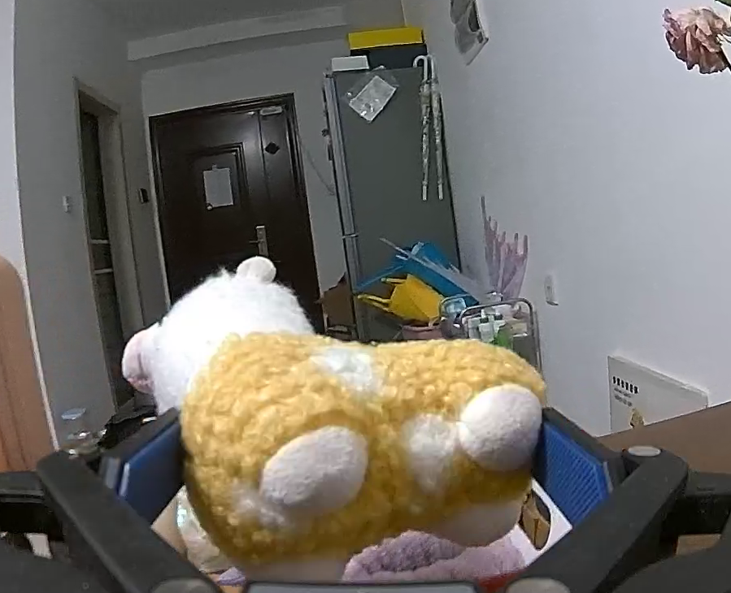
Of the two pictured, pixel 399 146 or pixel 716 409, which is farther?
pixel 399 146

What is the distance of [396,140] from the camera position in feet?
9.518

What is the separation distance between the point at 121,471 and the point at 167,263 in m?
4.743

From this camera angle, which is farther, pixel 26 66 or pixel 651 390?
pixel 26 66

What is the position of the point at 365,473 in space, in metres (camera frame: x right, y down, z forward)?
(0.000, 0.034, 0.112)

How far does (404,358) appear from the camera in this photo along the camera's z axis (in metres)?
0.133

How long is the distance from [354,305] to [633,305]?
183.9 centimetres

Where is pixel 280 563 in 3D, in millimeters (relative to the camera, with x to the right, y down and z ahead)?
(-17, 53, 111)

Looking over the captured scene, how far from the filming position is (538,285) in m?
1.876

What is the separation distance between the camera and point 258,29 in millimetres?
4221

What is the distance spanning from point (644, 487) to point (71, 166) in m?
3.435

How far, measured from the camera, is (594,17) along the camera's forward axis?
1.165 m

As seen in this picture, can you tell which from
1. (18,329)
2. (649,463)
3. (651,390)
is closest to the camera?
(649,463)

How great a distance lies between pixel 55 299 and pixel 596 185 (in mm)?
2448

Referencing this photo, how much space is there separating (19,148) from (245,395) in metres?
2.802

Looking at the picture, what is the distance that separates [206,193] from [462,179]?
252.8 cm

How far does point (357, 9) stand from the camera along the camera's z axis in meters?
3.494

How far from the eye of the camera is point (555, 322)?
1.751 metres

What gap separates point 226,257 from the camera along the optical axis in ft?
15.170

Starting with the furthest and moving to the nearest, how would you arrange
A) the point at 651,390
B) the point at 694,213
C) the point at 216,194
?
the point at 216,194
the point at 651,390
the point at 694,213

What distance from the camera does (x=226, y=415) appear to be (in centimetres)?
11.5

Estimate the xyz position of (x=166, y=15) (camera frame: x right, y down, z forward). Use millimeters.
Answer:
(-1431, -2003, 3840)

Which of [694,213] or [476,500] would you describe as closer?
[476,500]
